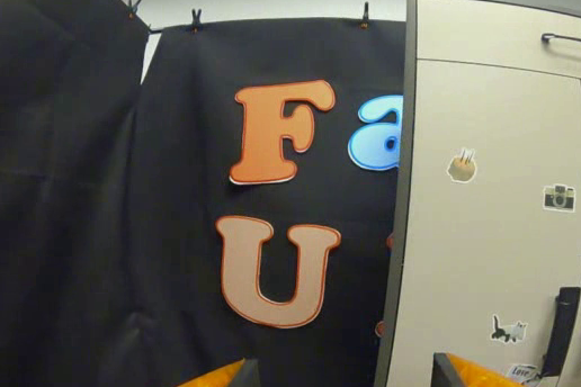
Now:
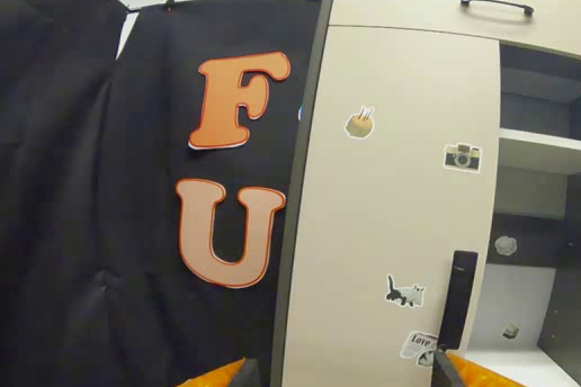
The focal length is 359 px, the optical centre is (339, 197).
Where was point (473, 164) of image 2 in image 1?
[568, 204]
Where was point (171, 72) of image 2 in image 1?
[203, 100]
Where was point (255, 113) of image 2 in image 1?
[301, 145]
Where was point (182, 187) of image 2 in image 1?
[224, 225]
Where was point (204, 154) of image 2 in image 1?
[246, 190]
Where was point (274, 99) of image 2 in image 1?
[320, 131]
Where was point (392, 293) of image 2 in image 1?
[497, 331]
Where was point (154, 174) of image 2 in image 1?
[189, 211]
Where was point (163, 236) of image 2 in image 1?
[201, 276]
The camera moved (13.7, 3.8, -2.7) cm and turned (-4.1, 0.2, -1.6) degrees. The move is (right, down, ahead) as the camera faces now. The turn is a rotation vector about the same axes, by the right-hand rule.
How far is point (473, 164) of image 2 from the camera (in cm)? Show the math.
In image 1: (568, 204)
Lens distortion: too large to triangulate
Depth ≈ 45.6 cm
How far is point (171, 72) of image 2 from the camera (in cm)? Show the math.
In image 1: (203, 100)
Lens distortion: too large to triangulate
Depth ≈ 104.5 cm
